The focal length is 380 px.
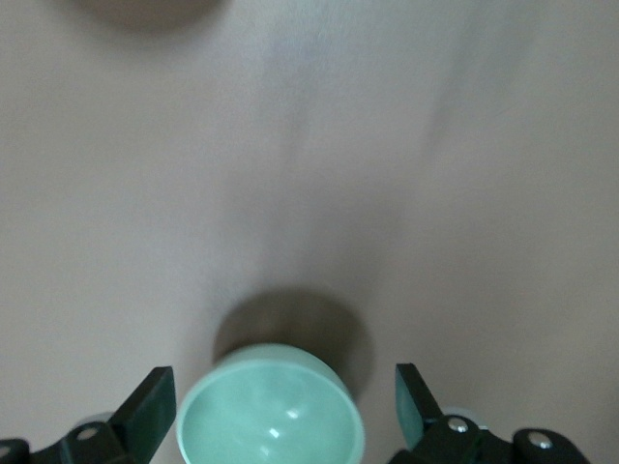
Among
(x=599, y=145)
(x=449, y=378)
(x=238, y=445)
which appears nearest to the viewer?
(x=599, y=145)

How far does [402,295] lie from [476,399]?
0.122 meters

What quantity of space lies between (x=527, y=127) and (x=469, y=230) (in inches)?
3.19

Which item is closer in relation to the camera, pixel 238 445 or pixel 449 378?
pixel 238 445

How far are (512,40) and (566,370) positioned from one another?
0.876ft

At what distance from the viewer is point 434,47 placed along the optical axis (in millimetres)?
242

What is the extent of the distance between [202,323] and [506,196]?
25.4 centimetres

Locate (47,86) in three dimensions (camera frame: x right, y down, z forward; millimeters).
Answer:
(-177, -99, 248)

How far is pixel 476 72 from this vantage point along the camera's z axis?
246 mm

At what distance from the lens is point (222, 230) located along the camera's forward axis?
0.922ft

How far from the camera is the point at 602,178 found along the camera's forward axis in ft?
0.872

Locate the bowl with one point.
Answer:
[271, 416]

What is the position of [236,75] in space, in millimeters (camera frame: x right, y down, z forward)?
(-50, -105, 247)

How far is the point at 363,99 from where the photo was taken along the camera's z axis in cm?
25.2

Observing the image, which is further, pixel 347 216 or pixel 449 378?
pixel 449 378

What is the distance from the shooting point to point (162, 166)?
266mm

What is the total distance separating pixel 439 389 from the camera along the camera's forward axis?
0.320 meters

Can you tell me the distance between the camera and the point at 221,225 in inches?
11.02
